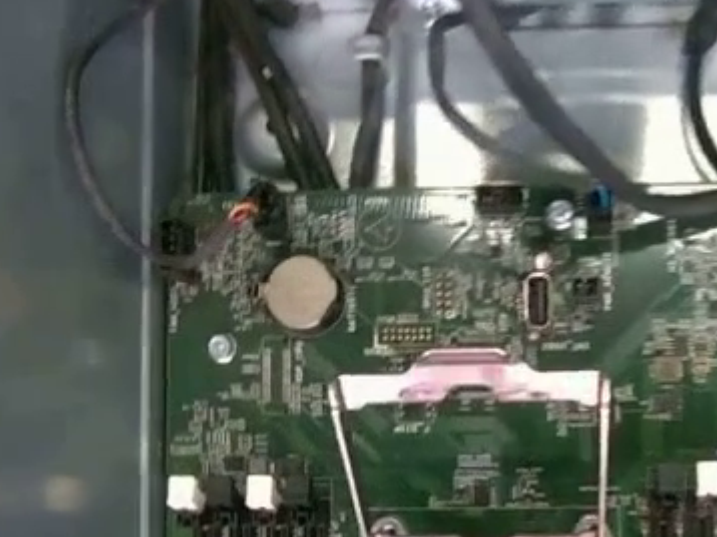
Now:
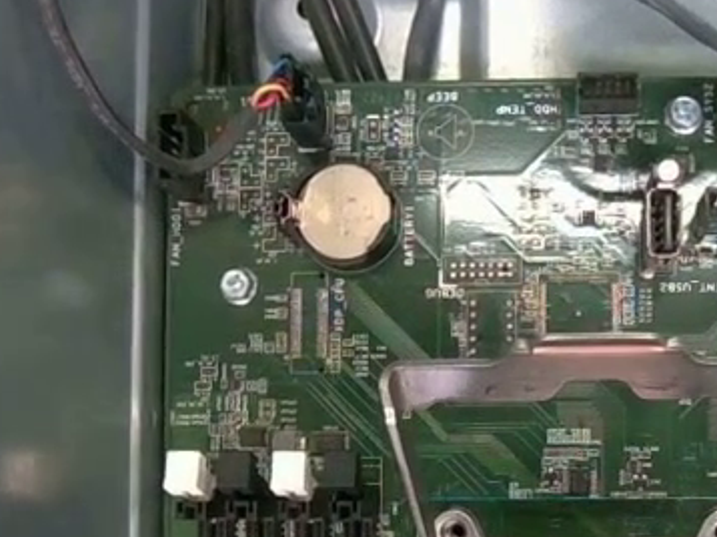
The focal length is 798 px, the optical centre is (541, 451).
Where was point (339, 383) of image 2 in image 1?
[300, 422]
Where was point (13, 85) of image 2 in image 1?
[58, 220]
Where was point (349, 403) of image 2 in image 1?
[307, 437]
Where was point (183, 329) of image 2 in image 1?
[179, 381]
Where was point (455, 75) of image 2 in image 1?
[390, 178]
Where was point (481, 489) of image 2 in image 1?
[408, 502]
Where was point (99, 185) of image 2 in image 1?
[116, 278]
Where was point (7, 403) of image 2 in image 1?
[55, 446]
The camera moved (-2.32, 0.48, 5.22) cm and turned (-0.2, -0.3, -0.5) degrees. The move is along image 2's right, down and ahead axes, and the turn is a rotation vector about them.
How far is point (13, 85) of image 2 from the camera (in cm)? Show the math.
Same point in image 1: (58, 220)
Lens distortion: too large to triangulate
Depth ~ 12.6 cm
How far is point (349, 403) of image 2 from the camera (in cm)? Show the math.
Same point in image 1: (307, 437)
Lens distortion: small
Without the rotation = (307, 437) rotated by (0.2, 0.3, 0.5) degrees = (312, 432)
Disparity in x = 312 - 349 = -37 px
Pixels from centre = 312 - 541 = -229 px
Depth = (focal length * move right - pixels from centre * move ahead) / disparity = (798 * (-2.32) - (-229) * 5.22) / (-37) = (-1851.36 - (-1195.38)) / (-37) = -655.98 / (-37) = 17.7 cm
